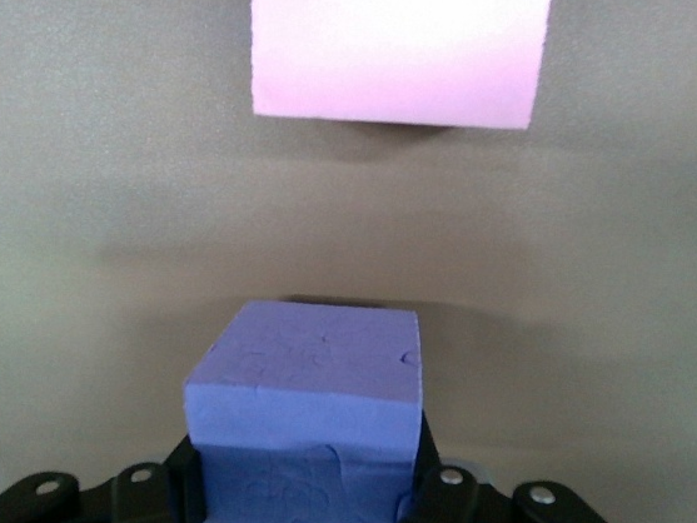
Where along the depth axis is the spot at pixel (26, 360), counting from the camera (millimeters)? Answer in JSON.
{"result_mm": 218}

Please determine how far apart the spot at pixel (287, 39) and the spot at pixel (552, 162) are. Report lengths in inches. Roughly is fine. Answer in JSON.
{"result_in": 4}

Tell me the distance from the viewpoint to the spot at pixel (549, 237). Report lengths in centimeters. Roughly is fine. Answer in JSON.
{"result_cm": 18}

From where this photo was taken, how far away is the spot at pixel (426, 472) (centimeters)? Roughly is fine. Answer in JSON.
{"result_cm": 12}

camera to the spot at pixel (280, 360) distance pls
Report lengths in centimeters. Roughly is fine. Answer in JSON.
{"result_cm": 13}

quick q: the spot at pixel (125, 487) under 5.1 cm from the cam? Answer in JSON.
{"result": false}

